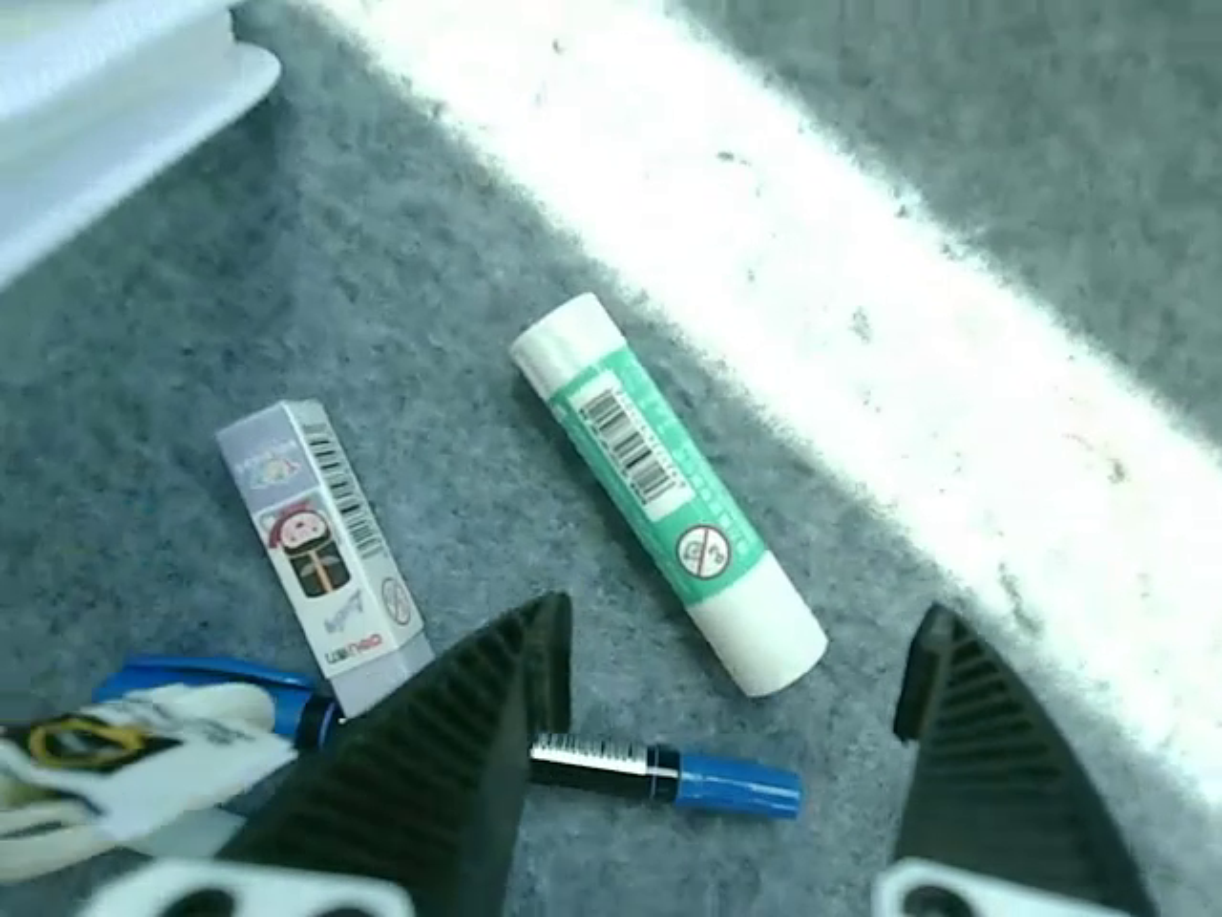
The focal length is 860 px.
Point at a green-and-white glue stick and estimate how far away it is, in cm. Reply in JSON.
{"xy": [671, 491], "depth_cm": 15.7}
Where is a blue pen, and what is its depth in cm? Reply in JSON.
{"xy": [659, 774], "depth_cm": 17.0}
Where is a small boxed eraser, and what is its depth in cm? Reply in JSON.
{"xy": [323, 539], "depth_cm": 16.0}
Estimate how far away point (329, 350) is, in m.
0.174
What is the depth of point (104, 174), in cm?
13.1
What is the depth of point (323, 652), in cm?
16.1
